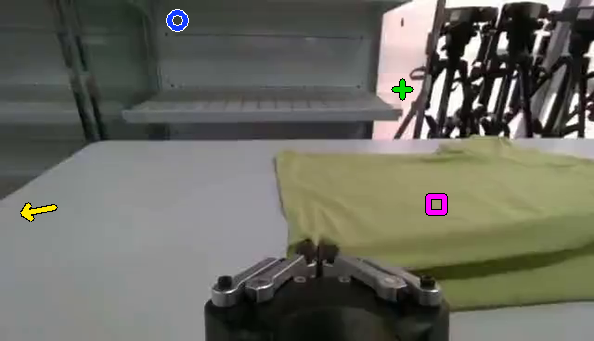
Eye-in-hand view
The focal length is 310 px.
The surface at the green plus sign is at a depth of 139.2 cm.
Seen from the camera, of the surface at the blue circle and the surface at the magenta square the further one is the surface at the blue circle.
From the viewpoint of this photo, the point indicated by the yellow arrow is 31.5 cm away.
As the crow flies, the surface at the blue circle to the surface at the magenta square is 121.5 cm.
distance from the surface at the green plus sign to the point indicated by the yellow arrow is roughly 138.6 cm
